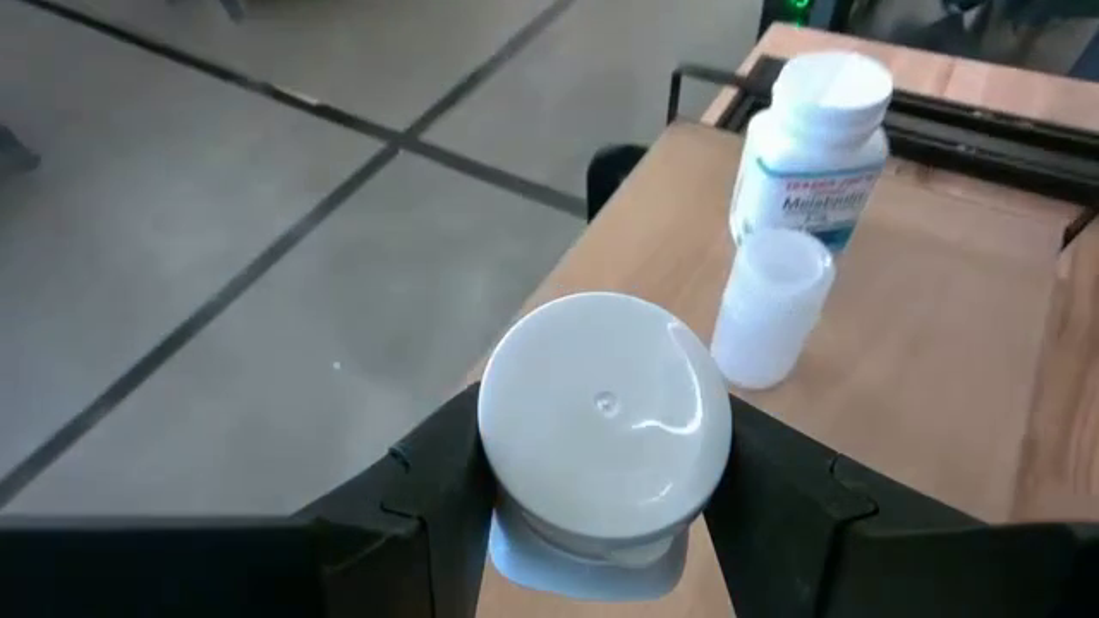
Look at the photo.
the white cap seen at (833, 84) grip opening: 4 cm
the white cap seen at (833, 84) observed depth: 20 cm
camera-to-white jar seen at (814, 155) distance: 21 cm
